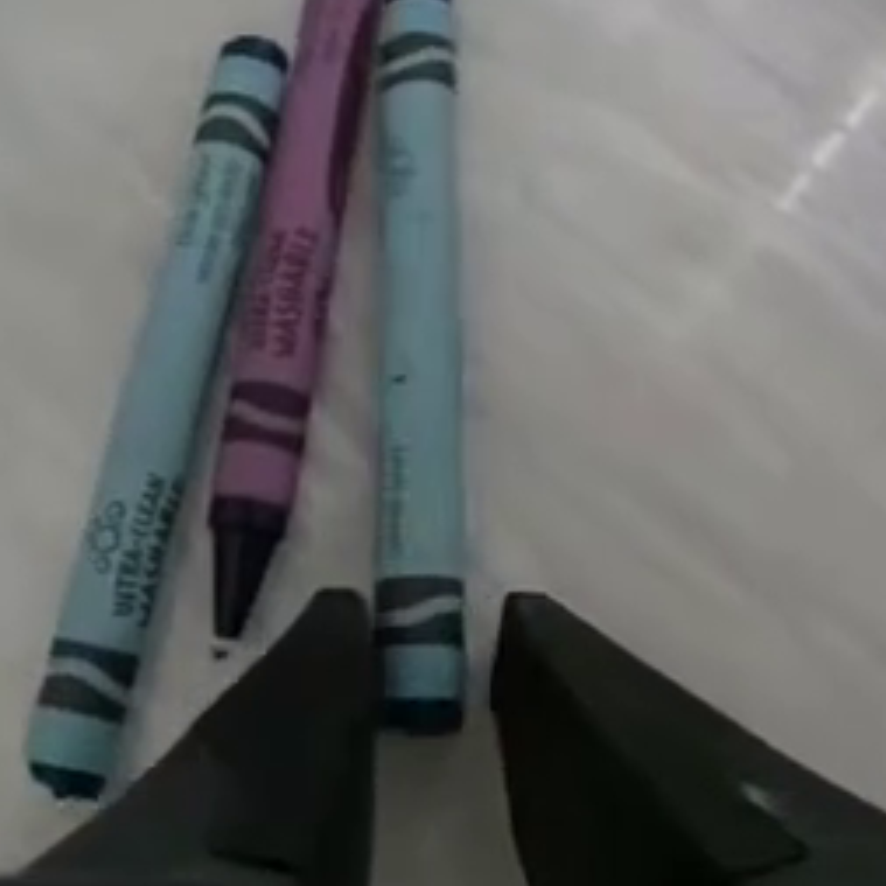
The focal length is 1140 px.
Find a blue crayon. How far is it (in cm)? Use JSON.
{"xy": [99, 642], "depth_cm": 10.7}
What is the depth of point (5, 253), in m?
0.127
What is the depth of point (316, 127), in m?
0.122
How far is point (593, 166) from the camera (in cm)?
12.5
